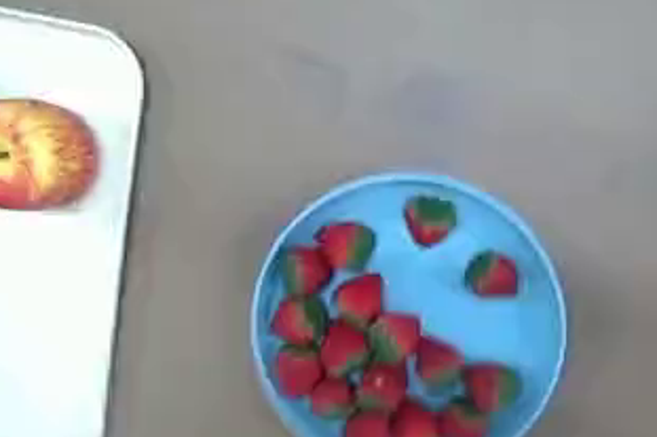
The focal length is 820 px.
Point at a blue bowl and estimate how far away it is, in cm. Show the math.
Position in the image: (518, 334)
Endpoints: (252, 328), (565, 328)
Span in pixels = 565 - 252 = 313 px
Physical span ~ 19.8 cm
Distance from the camera = focal length * physical span / span in pixels = 820 * 19.8 / 313 = 51.9 cm
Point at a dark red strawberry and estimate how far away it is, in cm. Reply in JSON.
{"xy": [427, 214], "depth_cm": 51.1}
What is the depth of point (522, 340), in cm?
53.3
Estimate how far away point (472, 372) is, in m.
0.52
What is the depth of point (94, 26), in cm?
50.8
